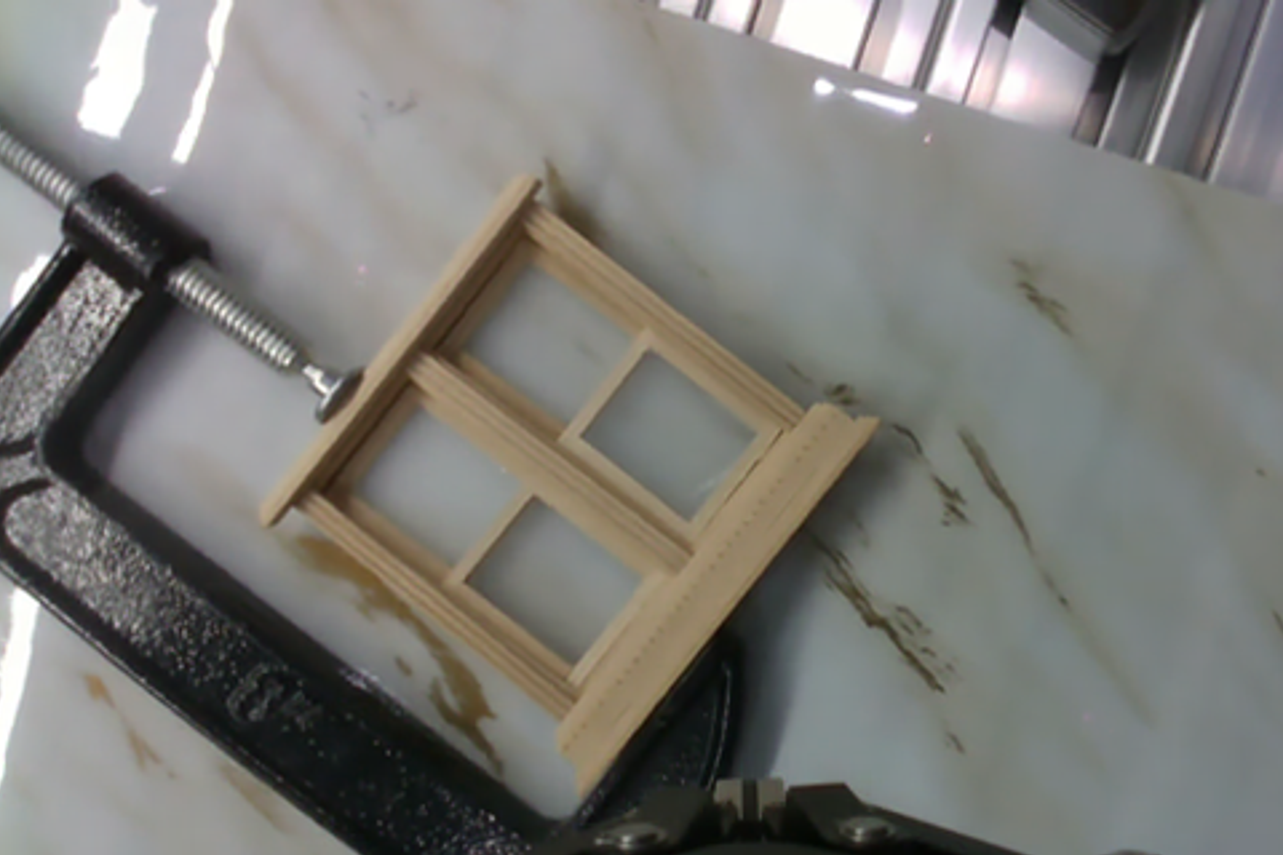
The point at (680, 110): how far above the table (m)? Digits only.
0.000
